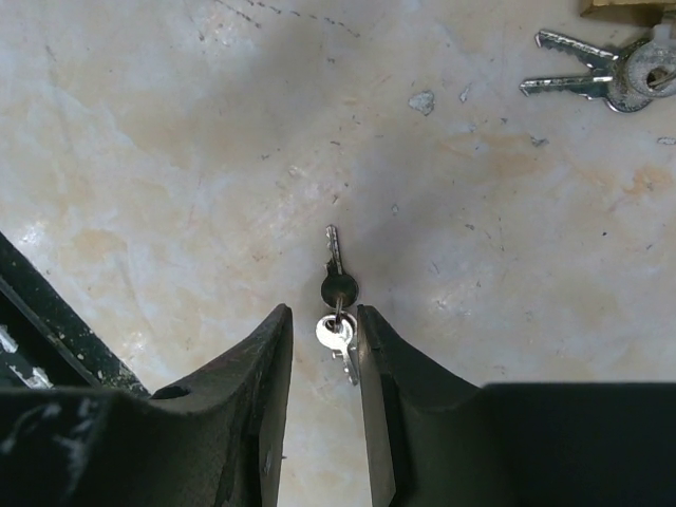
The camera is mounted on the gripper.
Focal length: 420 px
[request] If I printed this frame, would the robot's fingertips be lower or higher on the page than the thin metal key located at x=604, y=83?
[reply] lower
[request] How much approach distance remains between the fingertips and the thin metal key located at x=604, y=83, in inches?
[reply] roughly 2.1 in
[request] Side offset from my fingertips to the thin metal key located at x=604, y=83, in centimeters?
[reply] 9.3 cm right
